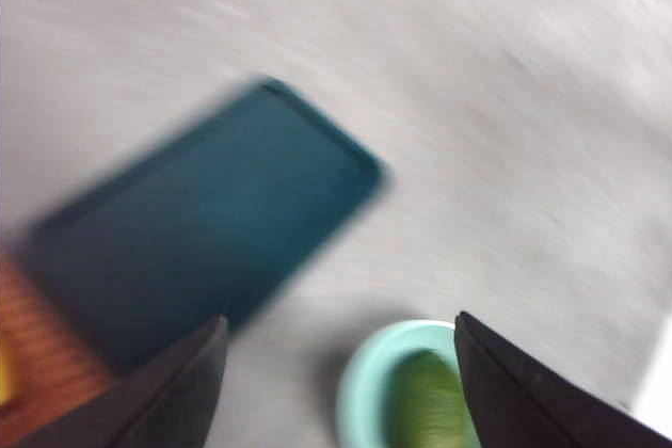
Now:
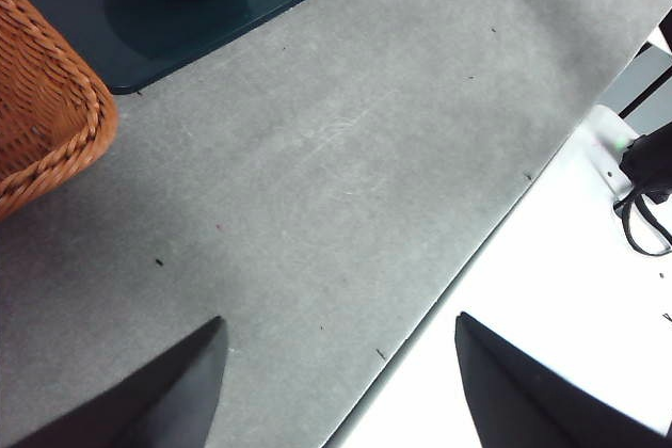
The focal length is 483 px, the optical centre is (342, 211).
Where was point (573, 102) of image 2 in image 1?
[660, 287]
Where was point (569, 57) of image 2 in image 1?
[646, 228]
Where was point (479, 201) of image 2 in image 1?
hidden
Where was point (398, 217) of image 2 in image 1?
out of view
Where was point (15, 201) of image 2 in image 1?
out of view
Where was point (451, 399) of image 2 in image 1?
out of view
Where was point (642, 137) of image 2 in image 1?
out of view
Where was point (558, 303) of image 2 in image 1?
out of view
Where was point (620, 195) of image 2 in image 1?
out of view
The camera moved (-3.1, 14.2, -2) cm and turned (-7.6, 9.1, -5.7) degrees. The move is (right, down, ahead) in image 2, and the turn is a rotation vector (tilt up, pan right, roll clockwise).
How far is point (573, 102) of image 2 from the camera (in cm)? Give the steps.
Same point in image 1: (660, 287)
Lens distortion: small
Corrected for the turn = (660, 287) rotated by (7.6, -9.1, 5.7) degrees = (551, 243)
Shift in y = 243 - 102 = 141 px
Pixels from centre = 243 - 211 = 32 px
Depth = (focal length * move down - pixels from centre * move ahead) / shift = (483 * 14.2 - 32 * (-2)) / 141 = (6858.6 - (-64)) / 141 = 6922.6 / 141 = 49.1 cm
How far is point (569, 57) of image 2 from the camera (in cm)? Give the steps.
Same point in image 1: (646, 228)
Lens distortion: small
Corrected for the turn = (646, 228) rotated by (7.6, -9.1, 5.7) degrees = (548, 189)
Shift in y = 189 - 57 = 132 px
Pixels from centre = 189 - 211 = -22 px
Depth = (focal length * move down - pixels from centre * move ahead) / shift = (483 * 14.2 - (-22) * (-2)) / 132 = (6858.6 - 44) / 132 = 6814.6 / 132 = 51.6 cm
